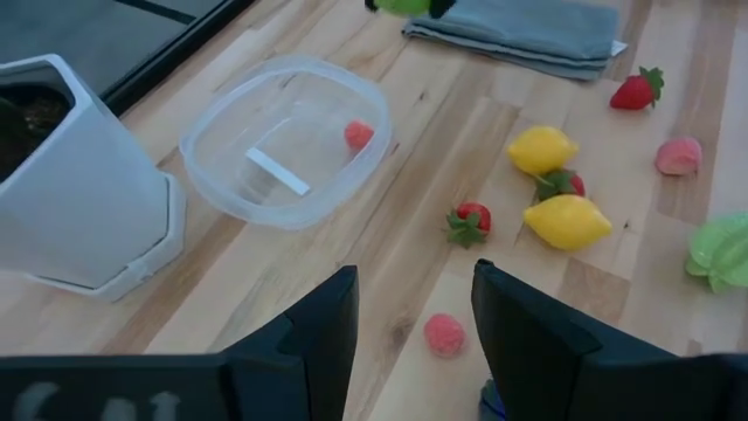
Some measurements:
Is the strawberry at 639,91 to the left or right of the pink ball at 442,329 in the image?
Right.
relative to the strawberry at 639,91, is the white pot at 91,206 left or right in the picture?
Left.
In comparison to the strawberry at 639,91, how is the white pot at 91,206 placed relative to the camera: farther or closer?
Closer.
In image coordinates, must the white pot at 91,206 move up or down to reach the strawberry at 639,91?
Up.
Which way does the pink ball have to go in the picture to reach the strawberry at 639,91? Up or down?
Up.
Given a maximum jaw aperture of 2 inches, is the pink ball too wide to be grasped between the jaws?
No.
